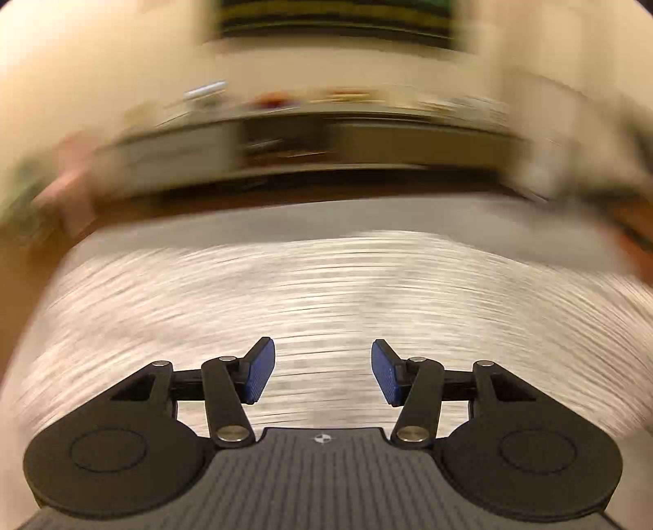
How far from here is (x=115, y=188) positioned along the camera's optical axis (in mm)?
1526

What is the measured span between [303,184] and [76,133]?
1.411 m

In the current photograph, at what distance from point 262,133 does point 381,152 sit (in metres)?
0.614

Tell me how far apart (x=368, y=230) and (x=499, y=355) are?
21.9cm

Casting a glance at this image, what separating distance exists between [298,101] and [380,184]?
2.093 feet

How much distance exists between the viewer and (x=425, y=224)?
1.294 ft

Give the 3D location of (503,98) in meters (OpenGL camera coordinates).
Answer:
(1.242, 1.199, -1.563)

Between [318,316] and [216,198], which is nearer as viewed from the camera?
[318,316]

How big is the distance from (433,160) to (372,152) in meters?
0.345

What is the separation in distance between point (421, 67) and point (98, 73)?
1864 millimetres

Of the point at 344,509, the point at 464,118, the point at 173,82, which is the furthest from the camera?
the point at 464,118

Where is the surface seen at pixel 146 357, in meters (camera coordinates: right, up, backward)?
(-0.146, -0.070, -0.222)

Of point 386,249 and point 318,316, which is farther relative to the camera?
point 386,249

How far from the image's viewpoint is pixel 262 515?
4.3 cm

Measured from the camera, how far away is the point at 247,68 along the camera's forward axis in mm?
1317

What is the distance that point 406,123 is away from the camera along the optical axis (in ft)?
4.365

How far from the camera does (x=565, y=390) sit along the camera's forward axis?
18.6cm

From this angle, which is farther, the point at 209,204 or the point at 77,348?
the point at 209,204

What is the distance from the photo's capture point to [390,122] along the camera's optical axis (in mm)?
1323

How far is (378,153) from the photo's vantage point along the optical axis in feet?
4.612

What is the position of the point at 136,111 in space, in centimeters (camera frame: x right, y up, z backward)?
(-101.9, 90.4, -130.2)

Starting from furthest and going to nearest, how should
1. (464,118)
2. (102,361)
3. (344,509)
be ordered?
(464,118), (102,361), (344,509)

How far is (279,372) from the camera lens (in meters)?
0.219
